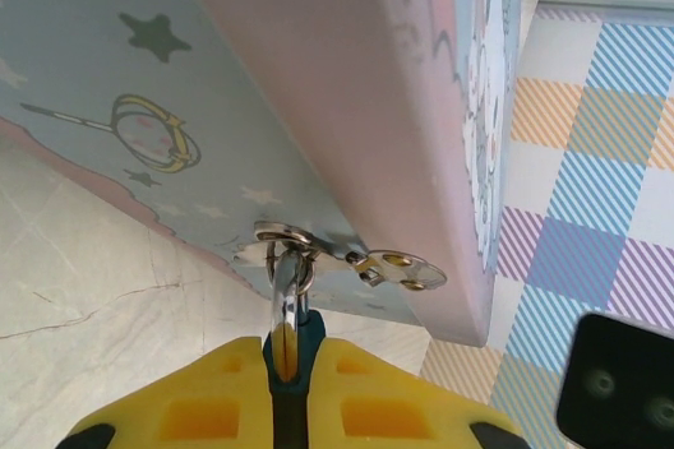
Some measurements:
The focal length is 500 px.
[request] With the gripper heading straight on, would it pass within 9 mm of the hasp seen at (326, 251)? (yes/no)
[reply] No
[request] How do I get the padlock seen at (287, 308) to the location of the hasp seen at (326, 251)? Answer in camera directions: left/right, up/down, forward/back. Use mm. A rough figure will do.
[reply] 7 mm to the right, then 8 mm up, then 12 mm forward
